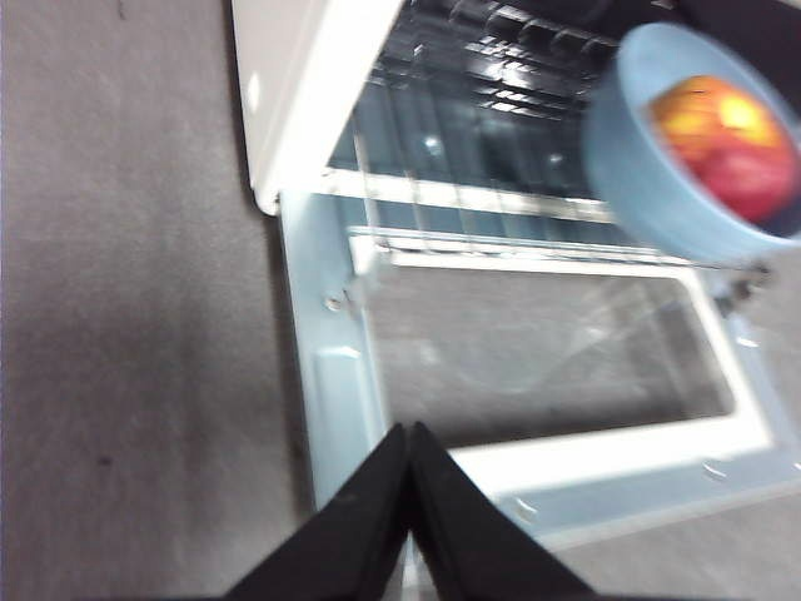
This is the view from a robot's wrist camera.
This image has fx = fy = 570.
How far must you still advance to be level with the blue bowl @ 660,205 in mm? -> 136 mm in the pointing direction.
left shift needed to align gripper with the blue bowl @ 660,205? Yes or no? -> No.
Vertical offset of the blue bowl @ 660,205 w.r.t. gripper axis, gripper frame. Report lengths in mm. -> 24 mm up relative to the gripper axis.
